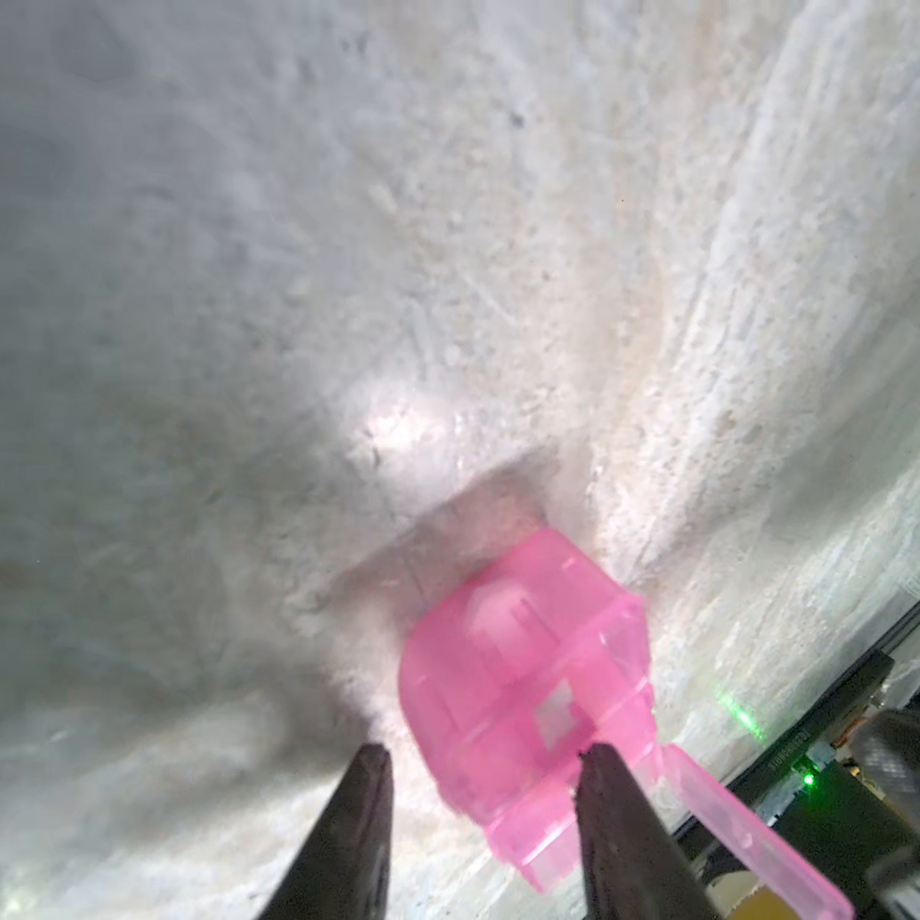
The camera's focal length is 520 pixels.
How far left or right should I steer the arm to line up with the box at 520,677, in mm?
6 millimetres to the right
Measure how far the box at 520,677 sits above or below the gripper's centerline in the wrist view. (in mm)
22 millimetres up
